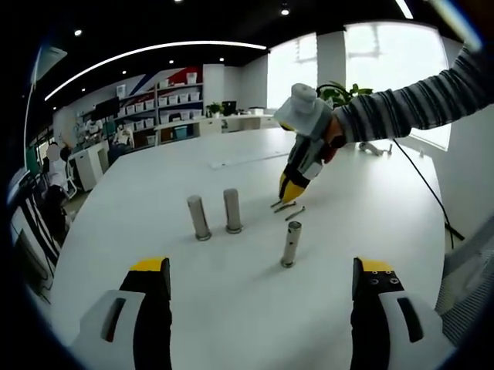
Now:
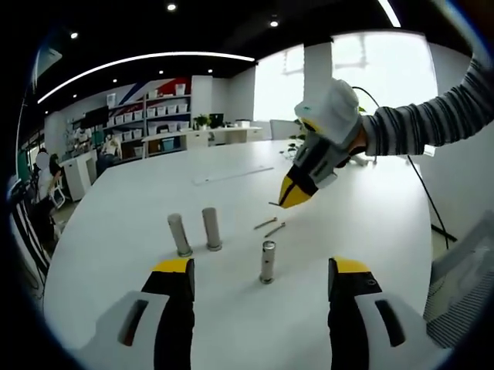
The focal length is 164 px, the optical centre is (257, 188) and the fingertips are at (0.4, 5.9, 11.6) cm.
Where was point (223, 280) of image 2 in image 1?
[243, 263]
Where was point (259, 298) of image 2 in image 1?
[280, 282]
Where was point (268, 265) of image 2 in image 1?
[292, 247]
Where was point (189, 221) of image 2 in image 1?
[209, 203]
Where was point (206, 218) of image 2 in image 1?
[227, 199]
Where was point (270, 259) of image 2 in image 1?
[294, 240]
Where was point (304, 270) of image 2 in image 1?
[326, 254]
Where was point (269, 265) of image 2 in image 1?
[293, 247]
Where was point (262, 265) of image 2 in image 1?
[286, 247]
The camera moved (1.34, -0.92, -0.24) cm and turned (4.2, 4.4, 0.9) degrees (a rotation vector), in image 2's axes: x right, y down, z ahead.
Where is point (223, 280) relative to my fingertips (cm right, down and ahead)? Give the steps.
Match in image 1: (243, 263)
Lens distortion: too large to triangulate
Estimated depth ≈ 17.8 cm
Right of the camera ≈ -4.2 cm
Down from the camera ≈ 11.4 cm
Offset = (right, down, depth) − fingertips = (-4.2, 11.4, 17.8) − (0.4, 5.9, 11.6) = (-4.6, 5.5, 6.2) cm
If I closed now, would that point be between the fingertips? no
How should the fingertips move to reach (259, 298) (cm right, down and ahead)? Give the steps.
Match in image 1: (280, 282)
Lens distortion: too large to triangulate
Estimated depth ≈ 15.6 cm
Right of the camera ≈ 0.3 cm
Down from the camera ≈ 12.5 cm
Offset = (right, down, depth) − fingertips = (0.3, 12.5, 15.6) − (0.4, 5.9, 11.6) = (-0.1, 6.6, 4.0) cm
If I closed now, would that point be between the fingertips? no
